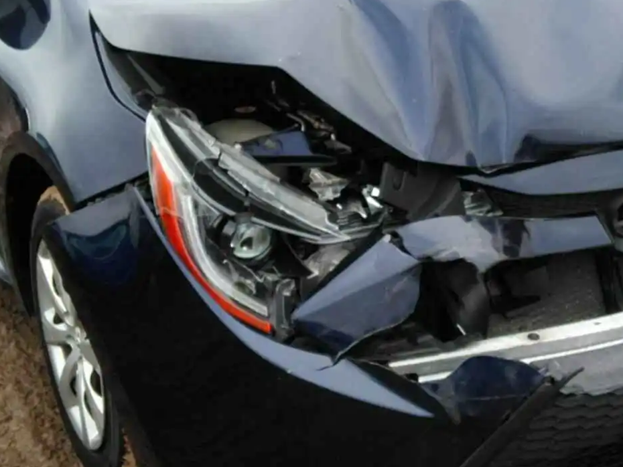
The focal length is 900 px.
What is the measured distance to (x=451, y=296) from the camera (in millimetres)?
1590

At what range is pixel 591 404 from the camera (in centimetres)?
153

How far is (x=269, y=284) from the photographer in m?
1.60

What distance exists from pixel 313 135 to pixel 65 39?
0.66m

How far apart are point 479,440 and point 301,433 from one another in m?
0.30

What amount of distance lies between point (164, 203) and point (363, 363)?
47 cm

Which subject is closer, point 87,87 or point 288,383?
point 288,383

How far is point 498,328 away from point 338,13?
0.68 metres

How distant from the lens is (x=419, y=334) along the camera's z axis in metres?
1.58

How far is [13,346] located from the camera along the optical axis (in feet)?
9.51

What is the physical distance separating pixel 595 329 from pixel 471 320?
0.73 ft

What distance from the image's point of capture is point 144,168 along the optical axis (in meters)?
1.78

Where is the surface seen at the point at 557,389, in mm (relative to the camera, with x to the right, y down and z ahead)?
(410, 262, 1489)

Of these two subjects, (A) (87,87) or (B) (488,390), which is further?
(A) (87,87)

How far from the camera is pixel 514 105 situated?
5.38ft

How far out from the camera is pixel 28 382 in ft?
8.91

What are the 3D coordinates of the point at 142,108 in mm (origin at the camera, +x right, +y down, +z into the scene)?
(-334, -252, 1844)

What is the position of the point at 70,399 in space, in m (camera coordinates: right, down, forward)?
(-0.57, 0.40, 2.27)

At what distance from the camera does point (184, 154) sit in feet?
5.46

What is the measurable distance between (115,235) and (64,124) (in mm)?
345

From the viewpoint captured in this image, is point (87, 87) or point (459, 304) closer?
point (459, 304)
